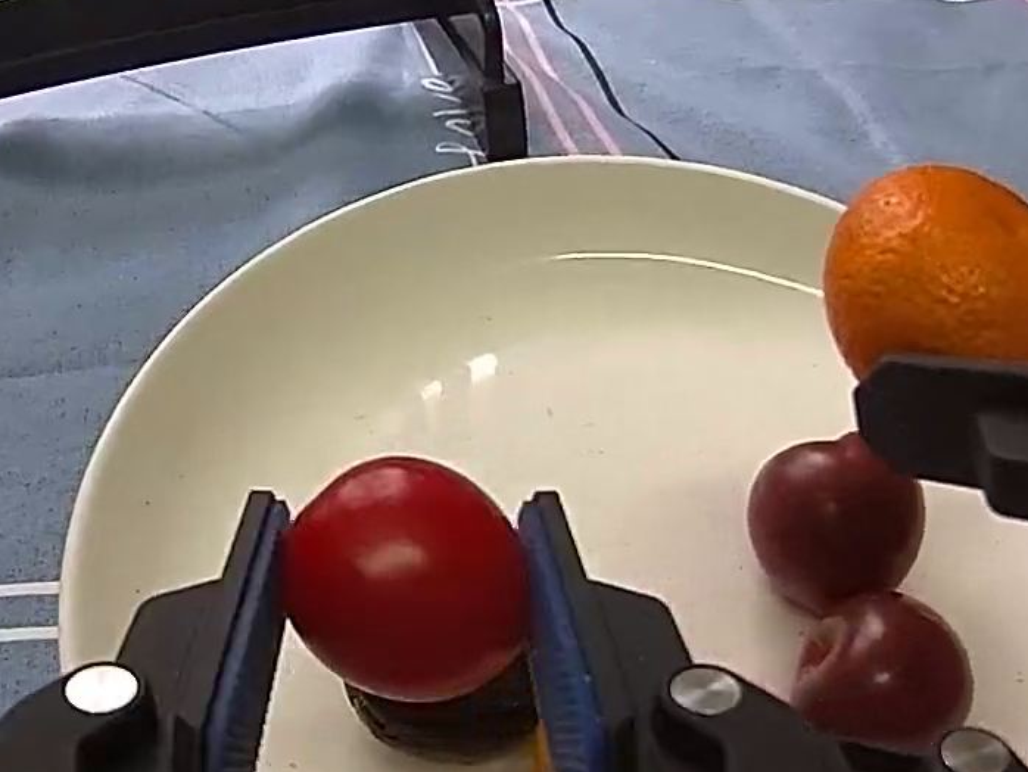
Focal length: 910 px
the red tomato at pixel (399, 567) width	1.1 inches.
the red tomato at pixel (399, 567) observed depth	4.0 inches.
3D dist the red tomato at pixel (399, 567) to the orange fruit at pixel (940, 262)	3.2 inches.
